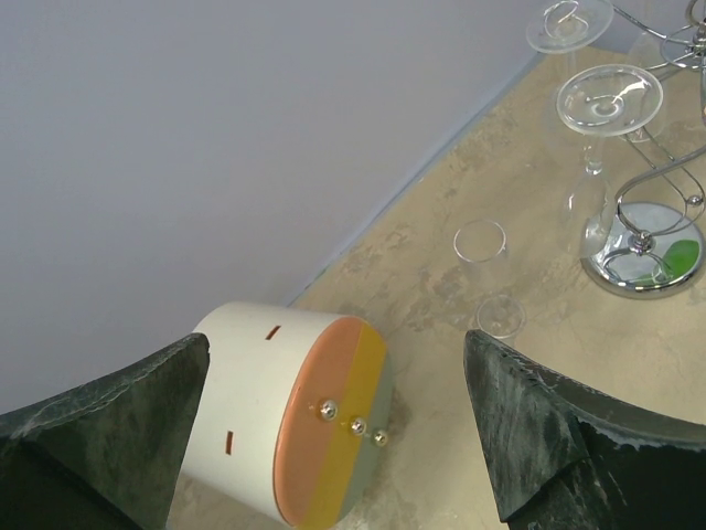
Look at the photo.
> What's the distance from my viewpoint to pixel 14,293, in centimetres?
49.5
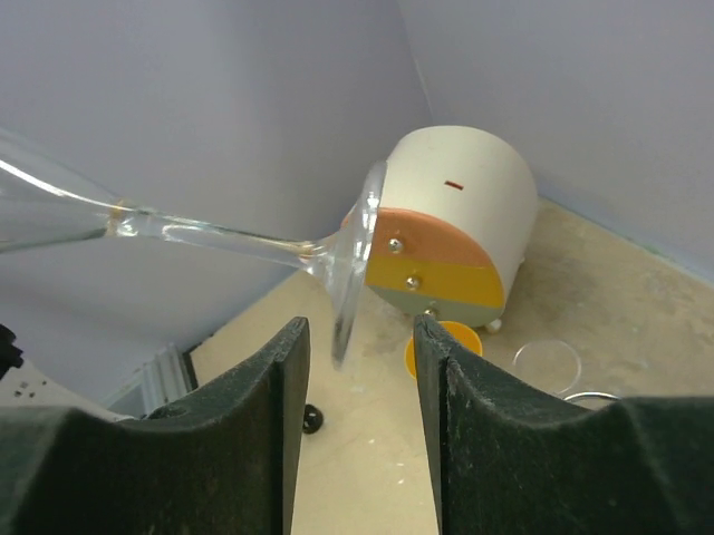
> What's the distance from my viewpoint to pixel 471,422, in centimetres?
6.7
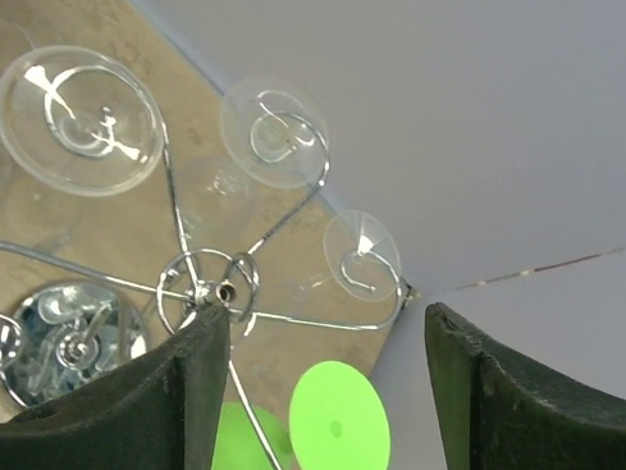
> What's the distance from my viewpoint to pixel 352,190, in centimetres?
74.7
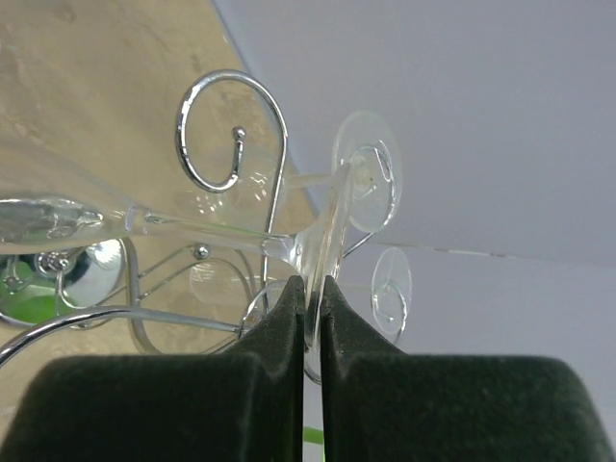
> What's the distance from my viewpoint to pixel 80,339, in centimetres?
42.0
